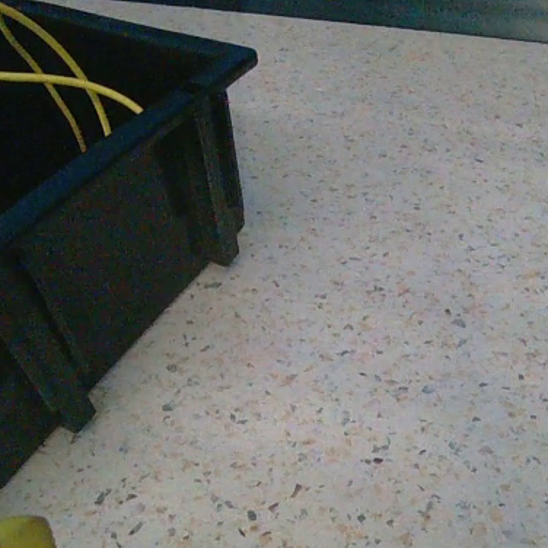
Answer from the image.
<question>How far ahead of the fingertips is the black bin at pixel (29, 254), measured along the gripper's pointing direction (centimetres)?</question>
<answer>7.3 centimetres</answer>
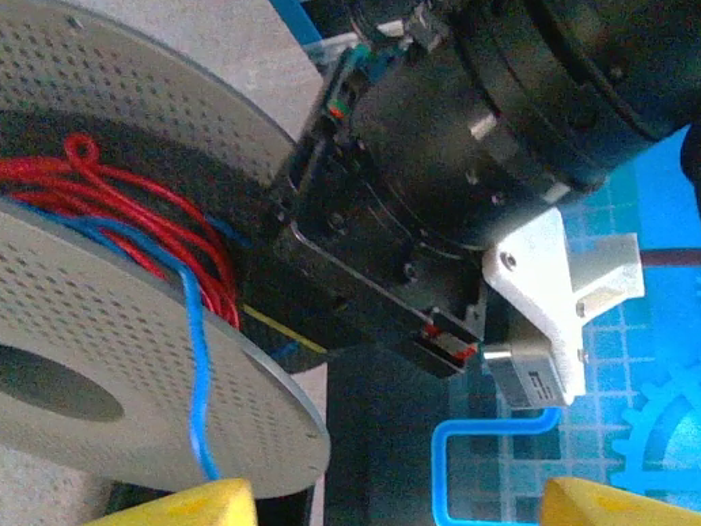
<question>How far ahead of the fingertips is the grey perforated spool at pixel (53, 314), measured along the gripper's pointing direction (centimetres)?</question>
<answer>4.4 centimetres</answer>
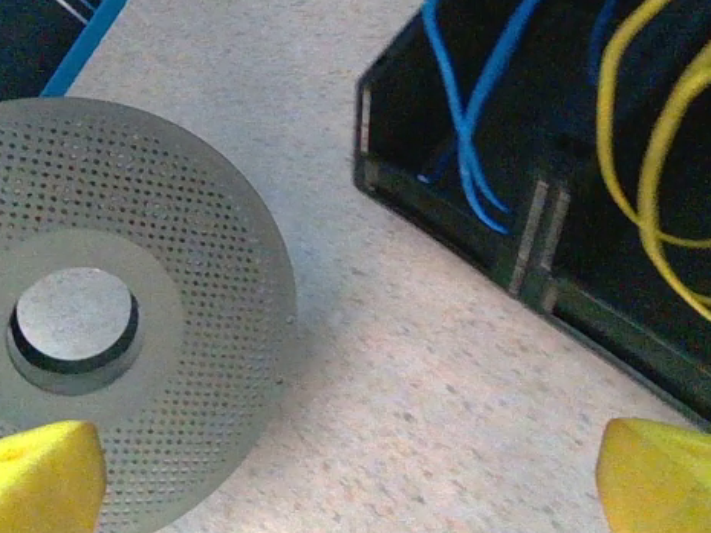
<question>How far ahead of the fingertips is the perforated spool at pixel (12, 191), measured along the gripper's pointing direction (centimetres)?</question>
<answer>15.2 centimetres</answer>
